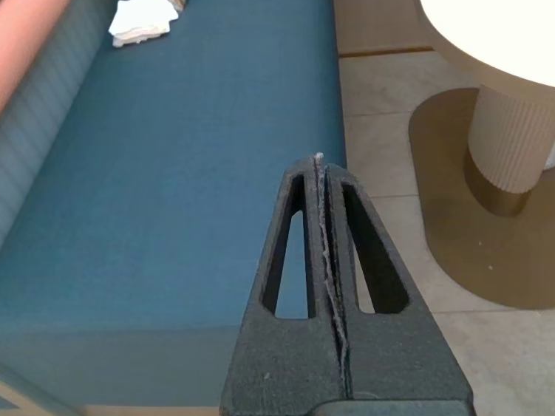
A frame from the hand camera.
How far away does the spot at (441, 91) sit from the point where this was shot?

Approximately 1441 mm.

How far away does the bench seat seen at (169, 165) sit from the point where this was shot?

Approximately 729 mm.

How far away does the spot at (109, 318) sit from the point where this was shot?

Approximately 566 mm.

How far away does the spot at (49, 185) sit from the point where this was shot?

Approximately 733 mm.

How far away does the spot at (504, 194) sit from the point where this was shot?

Approximately 1099 mm.

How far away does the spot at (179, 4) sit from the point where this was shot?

Approximately 1054 mm.

